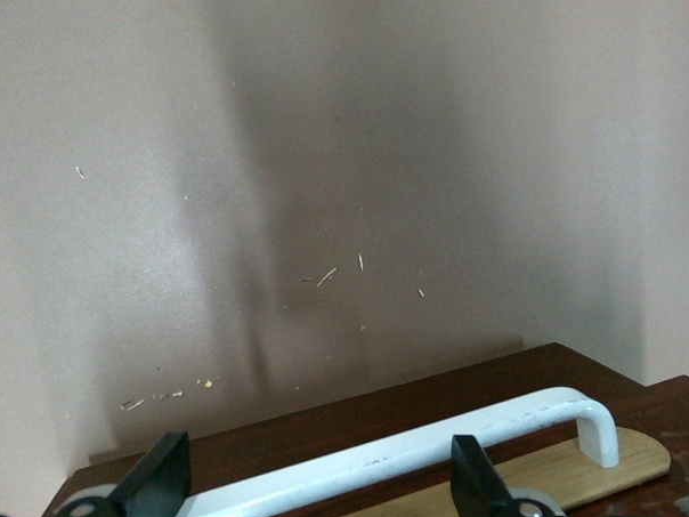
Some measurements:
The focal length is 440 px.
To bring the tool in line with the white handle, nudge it left.
